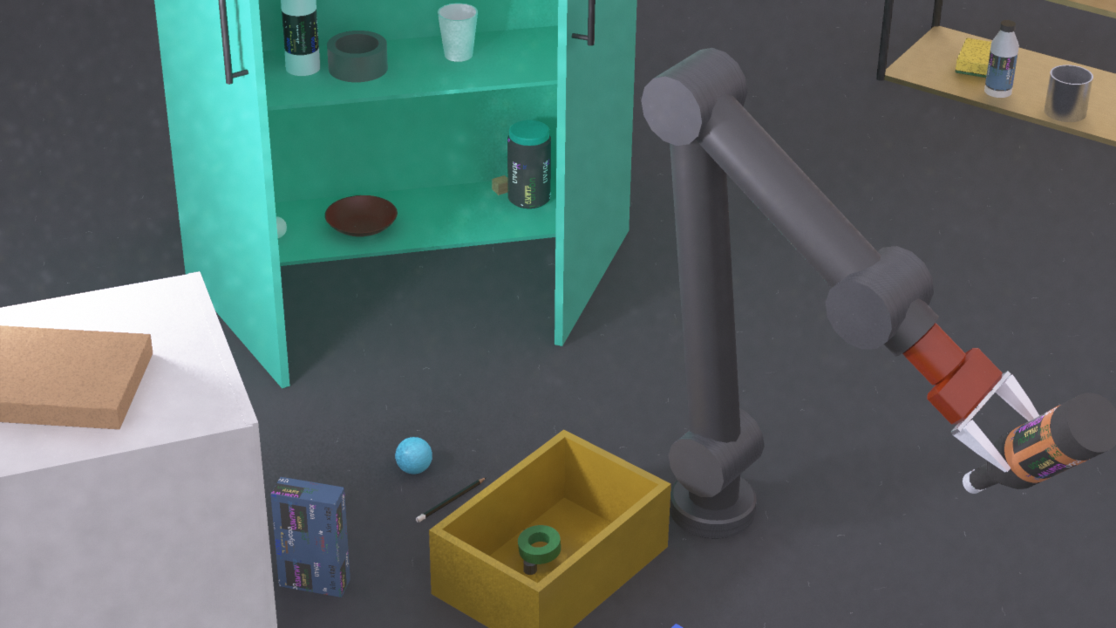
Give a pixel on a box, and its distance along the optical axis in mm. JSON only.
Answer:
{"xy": [310, 536], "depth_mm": 2827}

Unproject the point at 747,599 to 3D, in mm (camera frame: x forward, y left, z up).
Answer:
(2884, -272, -410)

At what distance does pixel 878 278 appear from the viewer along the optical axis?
8.390 feet

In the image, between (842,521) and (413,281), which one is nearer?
(842,521)

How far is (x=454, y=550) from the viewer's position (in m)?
2.80

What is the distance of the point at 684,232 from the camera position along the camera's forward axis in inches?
108.88

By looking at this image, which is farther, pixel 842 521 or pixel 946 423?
pixel 946 423

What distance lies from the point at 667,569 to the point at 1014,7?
6.793 ft

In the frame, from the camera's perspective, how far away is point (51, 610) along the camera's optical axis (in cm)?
224.8

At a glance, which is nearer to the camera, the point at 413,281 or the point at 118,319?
the point at 118,319

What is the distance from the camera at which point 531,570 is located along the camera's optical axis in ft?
9.56

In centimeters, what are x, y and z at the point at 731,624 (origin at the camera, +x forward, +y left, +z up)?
(284.2, -24.6, -43.8)

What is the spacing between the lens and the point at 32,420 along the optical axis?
2199mm

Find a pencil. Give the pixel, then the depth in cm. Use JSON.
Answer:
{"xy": [449, 500], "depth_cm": 305.0}

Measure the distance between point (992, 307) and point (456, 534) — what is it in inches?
45.62

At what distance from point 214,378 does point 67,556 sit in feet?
0.83

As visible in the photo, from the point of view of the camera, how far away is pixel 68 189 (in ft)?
12.48

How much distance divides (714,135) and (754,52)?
1697 millimetres

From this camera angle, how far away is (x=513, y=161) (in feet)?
12.14
